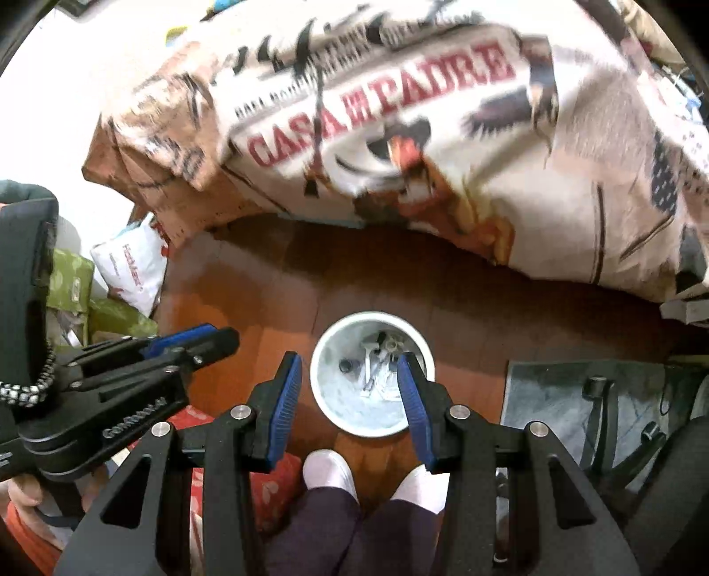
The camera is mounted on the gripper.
Nearer to camera: the grey mat at column 554, row 395, or the white plastic bag at column 133, row 270? Answer in a sentence.

The grey mat is in front.

how far between the spot at column 514, row 363 and the white plastic bag at column 133, row 270
Tell me briefly.

111.5 cm or so.

At what distance from the camera does the spot at column 542, row 393 appear? Tell me briefly.

43.3 cm, roughly.

